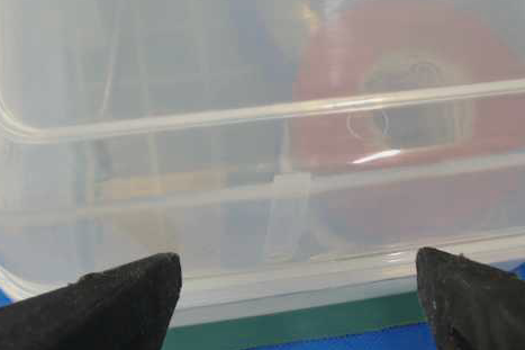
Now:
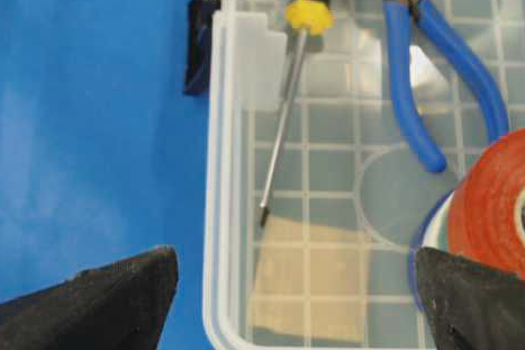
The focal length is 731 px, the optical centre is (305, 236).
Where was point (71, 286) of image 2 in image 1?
on the gripper
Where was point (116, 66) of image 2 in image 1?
out of view
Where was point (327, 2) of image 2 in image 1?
out of view
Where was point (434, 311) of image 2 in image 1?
on the gripper
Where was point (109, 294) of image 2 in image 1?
on the gripper
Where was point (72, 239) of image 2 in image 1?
out of view
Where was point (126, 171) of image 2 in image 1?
out of view
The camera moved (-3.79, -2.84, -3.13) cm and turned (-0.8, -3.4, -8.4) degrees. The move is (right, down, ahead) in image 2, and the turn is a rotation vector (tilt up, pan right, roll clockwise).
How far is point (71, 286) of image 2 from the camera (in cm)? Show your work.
Match in image 1: it moves with the camera, so can't triangulate
Estimated depth ≈ 12.1 cm
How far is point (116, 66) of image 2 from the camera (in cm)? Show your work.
Match in image 1: out of view, so can't triangulate
Estimated depth ≈ 34.9 cm
